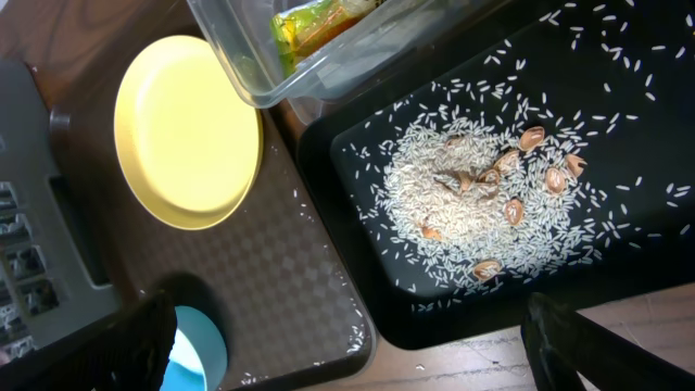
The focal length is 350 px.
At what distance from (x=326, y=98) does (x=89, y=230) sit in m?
0.351

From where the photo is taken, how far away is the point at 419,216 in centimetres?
28.0

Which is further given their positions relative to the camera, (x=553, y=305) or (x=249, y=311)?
(x=249, y=311)

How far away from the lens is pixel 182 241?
385 mm

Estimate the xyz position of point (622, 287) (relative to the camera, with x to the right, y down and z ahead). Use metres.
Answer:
(0.179, 0.060, 0.224)

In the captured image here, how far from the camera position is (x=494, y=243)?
0.261 metres

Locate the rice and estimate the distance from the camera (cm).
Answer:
(460, 214), 26.7 cm

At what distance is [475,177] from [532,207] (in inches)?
1.75

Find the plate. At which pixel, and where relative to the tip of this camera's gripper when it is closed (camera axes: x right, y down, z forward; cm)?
[191, 129], offset (-15.4, -10.0, 26.1)

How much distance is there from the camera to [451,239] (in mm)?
273

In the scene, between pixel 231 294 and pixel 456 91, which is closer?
pixel 456 91

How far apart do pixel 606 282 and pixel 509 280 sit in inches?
2.33

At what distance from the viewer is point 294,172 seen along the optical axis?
31.8cm

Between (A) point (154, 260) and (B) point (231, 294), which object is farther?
(A) point (154, 260)

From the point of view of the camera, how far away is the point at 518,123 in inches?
9.61

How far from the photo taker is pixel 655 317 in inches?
9.18

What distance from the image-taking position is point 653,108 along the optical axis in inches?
8.46

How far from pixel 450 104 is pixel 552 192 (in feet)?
0.308

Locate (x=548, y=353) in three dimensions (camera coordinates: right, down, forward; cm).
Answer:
(4.9, 3.8, 8.4)
